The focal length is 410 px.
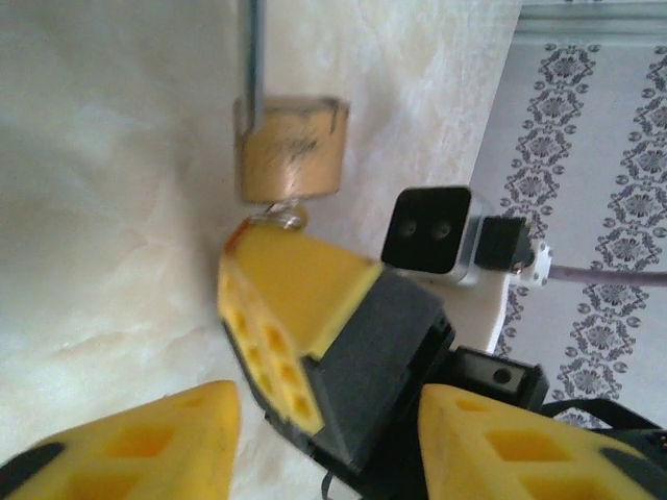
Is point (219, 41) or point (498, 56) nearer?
point (219, 41)

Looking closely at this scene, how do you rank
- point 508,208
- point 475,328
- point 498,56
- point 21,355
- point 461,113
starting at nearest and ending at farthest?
point 21,355, point 475,328, point 461,113, point 498,56, point 508,208

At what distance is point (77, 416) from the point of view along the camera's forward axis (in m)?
0.122

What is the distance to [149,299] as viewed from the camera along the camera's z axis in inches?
5.32

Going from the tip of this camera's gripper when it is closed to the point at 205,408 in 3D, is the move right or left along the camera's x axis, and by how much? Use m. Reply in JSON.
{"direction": "left", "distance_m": 0.023}

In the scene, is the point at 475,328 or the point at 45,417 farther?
the point at 475,328

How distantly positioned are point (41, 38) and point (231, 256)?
0.066m

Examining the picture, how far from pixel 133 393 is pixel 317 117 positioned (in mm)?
110

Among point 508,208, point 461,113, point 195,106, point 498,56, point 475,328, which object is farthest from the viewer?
point 508,208

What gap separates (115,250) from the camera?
119mm

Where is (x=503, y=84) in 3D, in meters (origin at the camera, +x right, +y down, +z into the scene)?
(0.271, -0.258, 0.622)

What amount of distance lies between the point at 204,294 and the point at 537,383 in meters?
0.122

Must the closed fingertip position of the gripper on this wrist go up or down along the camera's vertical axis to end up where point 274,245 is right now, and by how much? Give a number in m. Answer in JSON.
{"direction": "up", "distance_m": 0.037}

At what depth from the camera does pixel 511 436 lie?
7.1 centimetres

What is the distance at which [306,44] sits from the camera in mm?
171

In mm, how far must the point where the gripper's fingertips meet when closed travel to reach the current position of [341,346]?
18

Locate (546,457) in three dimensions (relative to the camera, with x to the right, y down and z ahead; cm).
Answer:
(3.7, 3.5, 6.9)

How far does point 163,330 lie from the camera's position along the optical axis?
0.472 feet

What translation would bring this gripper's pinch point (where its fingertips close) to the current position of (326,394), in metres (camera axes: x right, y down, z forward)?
(-0.001, 0.003, 0.013)

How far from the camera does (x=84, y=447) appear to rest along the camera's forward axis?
63 millimetres

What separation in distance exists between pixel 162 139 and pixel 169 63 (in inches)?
0.86

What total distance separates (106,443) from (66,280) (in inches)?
2.35

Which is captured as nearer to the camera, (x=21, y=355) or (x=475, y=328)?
(x=21, y=355)

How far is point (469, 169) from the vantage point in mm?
526

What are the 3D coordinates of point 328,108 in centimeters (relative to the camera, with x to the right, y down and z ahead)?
(0.1, -3.6, 10.3)

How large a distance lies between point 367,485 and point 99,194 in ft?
0.380

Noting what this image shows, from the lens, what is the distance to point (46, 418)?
114mm
